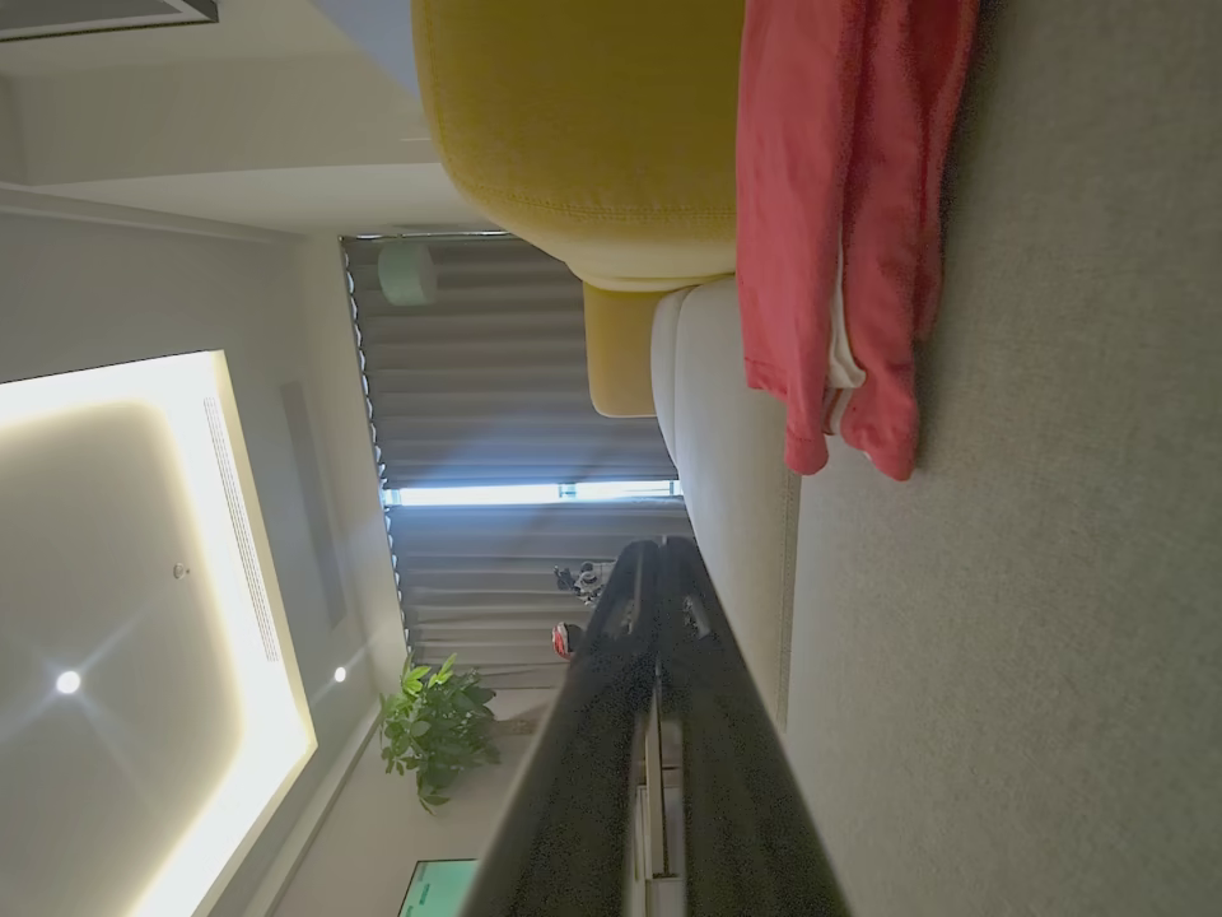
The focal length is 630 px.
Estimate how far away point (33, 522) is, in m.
2.070
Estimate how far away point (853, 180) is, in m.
0.214
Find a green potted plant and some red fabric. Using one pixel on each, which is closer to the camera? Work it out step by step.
Green potted plant: pixel (439, 730), depth: about 349.9 cm
Red fabric: pixel (852, 61), depth: about 19.2 cm
Comparison: 19.2 < 349.9
Closer: red fabric
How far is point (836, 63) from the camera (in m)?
0.193
